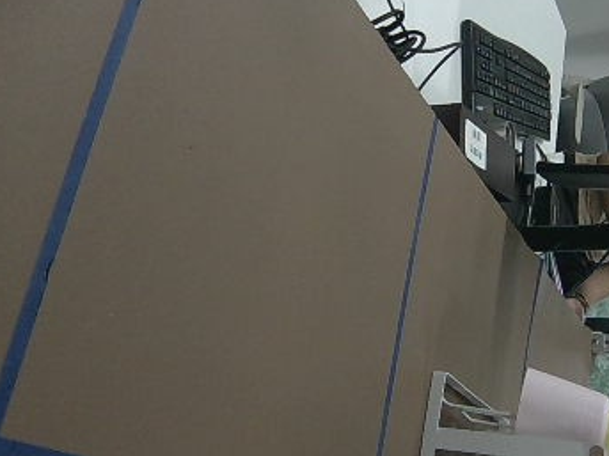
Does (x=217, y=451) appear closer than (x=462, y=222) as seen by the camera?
Yes

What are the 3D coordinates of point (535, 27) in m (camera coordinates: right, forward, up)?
(0.437, 1.523, 0.382)

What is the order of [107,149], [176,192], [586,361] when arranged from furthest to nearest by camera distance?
[586,361], [176,192], [107,149]

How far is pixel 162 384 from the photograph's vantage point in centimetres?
47.8

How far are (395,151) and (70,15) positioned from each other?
0.375 m

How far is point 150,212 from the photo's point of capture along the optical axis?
471 mm

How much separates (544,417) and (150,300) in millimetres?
446

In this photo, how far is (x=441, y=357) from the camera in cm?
83.0

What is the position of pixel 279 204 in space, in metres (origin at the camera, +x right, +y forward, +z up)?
(-0.017, 0.582, 0.016)

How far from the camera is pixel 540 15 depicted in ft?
5.128

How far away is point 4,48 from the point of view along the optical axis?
0.390 m

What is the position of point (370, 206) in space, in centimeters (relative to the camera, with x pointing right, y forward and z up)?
(5.6, 69.9, 1.8)

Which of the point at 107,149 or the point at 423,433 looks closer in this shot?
the point at 107,149

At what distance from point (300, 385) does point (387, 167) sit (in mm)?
224

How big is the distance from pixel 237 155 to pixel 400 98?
0.261 metres

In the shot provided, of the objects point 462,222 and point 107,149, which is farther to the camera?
point 462,222

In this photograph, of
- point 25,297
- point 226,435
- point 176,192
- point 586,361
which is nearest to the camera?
point 25,297

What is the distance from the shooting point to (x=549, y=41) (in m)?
1.614

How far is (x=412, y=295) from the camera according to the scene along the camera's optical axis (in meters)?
0.772

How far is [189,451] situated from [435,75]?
720 mm

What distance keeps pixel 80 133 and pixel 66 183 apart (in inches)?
1.06

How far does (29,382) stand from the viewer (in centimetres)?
40.1

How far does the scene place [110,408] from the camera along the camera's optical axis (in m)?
0.445
